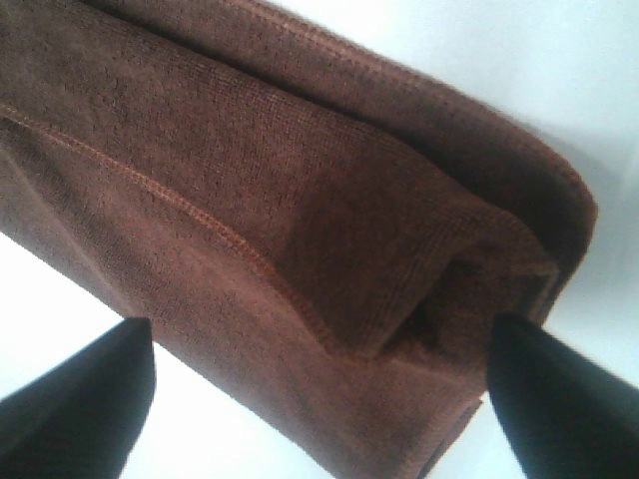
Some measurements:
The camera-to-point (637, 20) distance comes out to 4.3 inches.
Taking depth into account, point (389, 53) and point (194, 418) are 7.5 inches apart.
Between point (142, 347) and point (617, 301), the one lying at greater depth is point (617, 301).
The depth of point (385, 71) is 5.1 inches.
